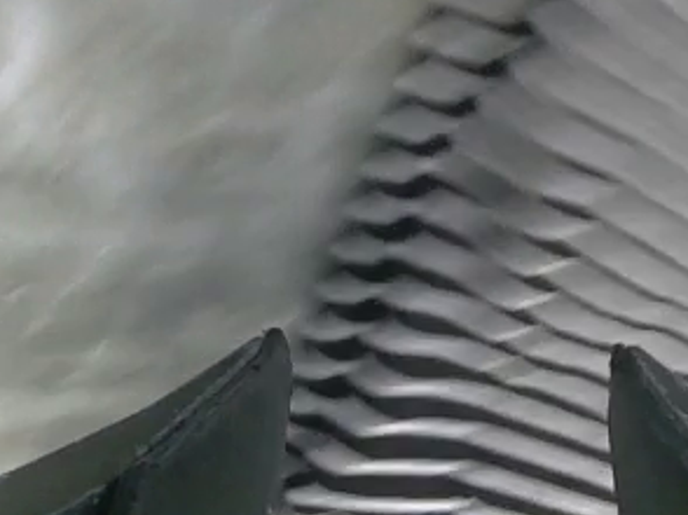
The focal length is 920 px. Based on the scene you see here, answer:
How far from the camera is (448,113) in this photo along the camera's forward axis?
0.194 meters

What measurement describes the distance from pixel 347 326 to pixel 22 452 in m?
0.071

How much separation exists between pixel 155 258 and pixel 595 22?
0.347 feet

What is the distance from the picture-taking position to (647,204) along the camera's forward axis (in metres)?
0.224

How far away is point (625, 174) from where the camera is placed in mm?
218

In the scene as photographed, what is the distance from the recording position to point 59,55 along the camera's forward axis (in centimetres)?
16.5

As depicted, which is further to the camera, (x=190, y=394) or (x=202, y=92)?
(x=202, y=92)

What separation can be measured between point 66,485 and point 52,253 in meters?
0.097

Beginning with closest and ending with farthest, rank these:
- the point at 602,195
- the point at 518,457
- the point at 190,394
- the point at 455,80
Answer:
the point at 190,394, the point at 455,80, the point at 602,195, the point at 518,457

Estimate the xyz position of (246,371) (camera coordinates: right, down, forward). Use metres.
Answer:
(-0.013, 0.015, 0.128)

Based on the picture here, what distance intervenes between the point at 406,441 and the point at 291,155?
0.078 meters

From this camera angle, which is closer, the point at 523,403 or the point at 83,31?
the point at 83,31

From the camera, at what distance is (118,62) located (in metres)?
0.168

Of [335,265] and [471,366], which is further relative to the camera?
[471,366]

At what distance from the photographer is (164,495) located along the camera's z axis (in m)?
0.096

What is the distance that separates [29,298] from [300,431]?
67 mm

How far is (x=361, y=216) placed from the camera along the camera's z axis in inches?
7.82

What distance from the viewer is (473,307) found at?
0.219 meters

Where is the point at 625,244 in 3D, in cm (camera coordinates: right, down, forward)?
(7.2, -0.3, 22.8)

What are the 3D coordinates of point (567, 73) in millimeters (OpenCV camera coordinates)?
(50, -41, 199)

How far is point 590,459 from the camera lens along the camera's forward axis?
252 millimetres

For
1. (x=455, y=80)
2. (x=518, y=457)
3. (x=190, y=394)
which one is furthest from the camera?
(x=518, y=457)
